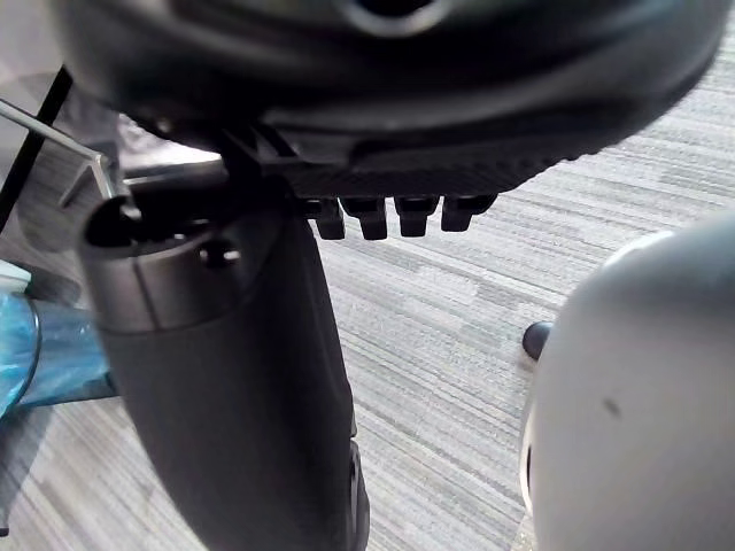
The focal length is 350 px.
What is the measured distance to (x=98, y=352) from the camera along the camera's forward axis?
26.79 inches

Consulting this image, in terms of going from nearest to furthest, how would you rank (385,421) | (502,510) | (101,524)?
(502,510)
(385,421)
(101,524)

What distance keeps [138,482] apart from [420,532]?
2.071 ft

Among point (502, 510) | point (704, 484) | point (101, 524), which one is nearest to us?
point (704, 484)

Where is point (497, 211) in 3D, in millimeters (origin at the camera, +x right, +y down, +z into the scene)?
(212, -121, 594)

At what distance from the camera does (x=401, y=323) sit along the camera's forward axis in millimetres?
612

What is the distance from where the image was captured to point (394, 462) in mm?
561

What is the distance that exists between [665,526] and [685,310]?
0.100 meters

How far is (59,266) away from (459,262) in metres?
1.222

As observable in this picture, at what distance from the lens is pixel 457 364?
1.836 feet

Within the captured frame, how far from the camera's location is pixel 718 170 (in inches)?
19.06

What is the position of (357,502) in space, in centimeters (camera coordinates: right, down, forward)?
(-0.4, 5.3, 8.2)

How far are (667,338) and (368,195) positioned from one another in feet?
0.594

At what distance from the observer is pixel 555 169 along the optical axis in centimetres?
57.3

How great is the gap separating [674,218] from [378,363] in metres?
0.502

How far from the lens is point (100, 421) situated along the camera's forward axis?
82.5 cm

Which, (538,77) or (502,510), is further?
(502,510)

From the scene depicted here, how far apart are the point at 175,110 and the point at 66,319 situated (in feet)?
2.587

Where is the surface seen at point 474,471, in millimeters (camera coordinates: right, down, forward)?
(149, 285, 515)

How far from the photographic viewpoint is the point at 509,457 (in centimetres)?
50.3

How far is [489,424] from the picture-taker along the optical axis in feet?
1.713

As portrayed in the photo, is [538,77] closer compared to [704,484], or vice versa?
[538,77]

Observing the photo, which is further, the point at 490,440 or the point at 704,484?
the point at 490,440
